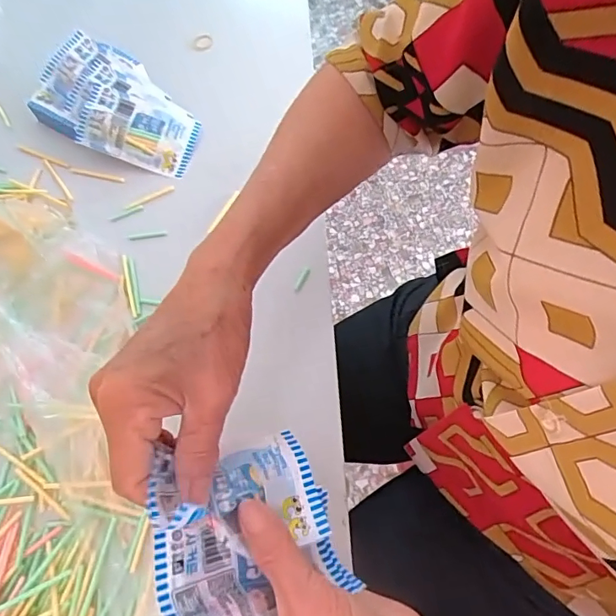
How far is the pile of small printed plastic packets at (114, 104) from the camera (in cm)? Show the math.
Endpoints: (43, 67), (197, 145)
Physical size ≈ 16.3 cm
Apparent size = √((197 - 43)² + (145 - 67)²) = 173 px
Focal length ≈ 490 px
Depth = focal length × physical size / apparent size = 490 × 16.3 / 173 = 46.2 cm
